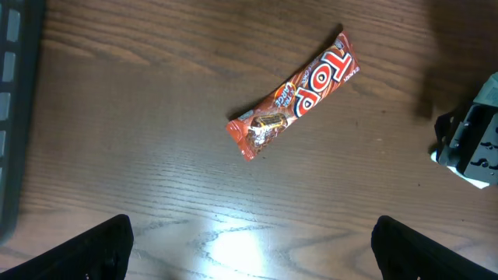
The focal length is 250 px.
Straight-line distance, the red candy bar at column 299, row 93 to point column 65, row 166: 28.4 cm.
Taking depth into account, point column 11, row 206 and point column 150, row 107 are 18.9 cm apart.
A straight line from point column 475, row 199 to point column 195, row 122 would be 39.9 cm long.
The photo places the red candy bar at column 299, row 93 at a depth of 28.4 cm.
distance from point column 274, row 106 to point column 32, row 174 is roughly 29.0 cm
The camera is separated from point column 11, row 206 by 28.0 cm.
